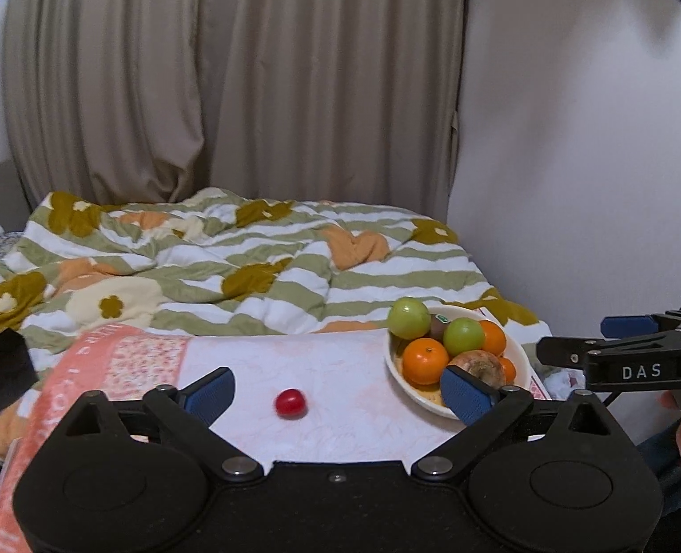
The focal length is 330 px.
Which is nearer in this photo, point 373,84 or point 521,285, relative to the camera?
point 521,285

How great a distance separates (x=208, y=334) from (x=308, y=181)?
0.989m

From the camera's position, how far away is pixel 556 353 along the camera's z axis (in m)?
0.174

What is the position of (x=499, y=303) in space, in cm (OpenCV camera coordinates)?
(36.2, 5.8, 69.4)

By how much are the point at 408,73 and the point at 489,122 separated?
1.433 ft

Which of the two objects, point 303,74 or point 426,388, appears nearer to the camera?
point 426,388

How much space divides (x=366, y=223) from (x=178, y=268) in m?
0.680

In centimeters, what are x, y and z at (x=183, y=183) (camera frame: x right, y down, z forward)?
(-66.3, -40.4, 126.5)

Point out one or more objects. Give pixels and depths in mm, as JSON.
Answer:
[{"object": "brownish apple", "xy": [480, 367], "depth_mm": 321}]

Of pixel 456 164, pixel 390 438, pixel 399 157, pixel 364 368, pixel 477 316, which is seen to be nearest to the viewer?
pixel 390 438

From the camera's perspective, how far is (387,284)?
0.914 metres

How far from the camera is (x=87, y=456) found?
0.162ft

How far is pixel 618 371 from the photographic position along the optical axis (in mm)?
117

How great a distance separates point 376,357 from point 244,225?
875 mm

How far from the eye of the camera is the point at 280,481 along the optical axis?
0.182ft

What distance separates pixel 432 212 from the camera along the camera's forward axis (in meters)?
1.538

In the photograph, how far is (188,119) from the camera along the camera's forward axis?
111.4 cm

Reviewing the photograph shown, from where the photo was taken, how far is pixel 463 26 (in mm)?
1086
